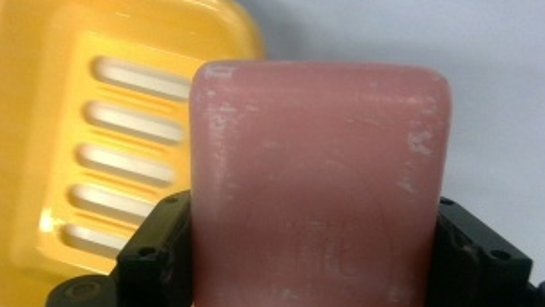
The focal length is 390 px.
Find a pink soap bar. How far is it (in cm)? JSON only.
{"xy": [319, 134], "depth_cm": 6.6}
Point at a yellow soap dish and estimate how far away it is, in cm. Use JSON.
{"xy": [93, 54], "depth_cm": 14.8}
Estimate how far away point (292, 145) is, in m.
0.07
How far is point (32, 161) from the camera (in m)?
0.15
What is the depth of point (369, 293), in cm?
7.2
